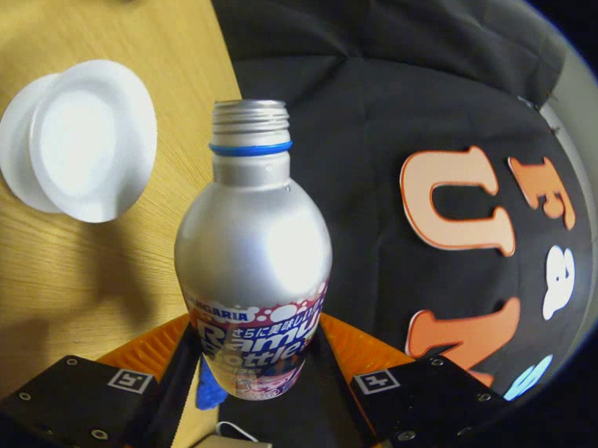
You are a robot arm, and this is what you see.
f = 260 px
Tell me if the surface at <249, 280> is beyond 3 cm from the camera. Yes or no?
Yes.

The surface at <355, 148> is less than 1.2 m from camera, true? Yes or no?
Yes.

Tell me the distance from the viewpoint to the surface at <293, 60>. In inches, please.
About 21.9 in.

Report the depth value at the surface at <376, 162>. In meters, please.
About 0.562 m.

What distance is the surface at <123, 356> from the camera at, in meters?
About 0.075 m.

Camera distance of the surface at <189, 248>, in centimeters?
About 7.9 cm.

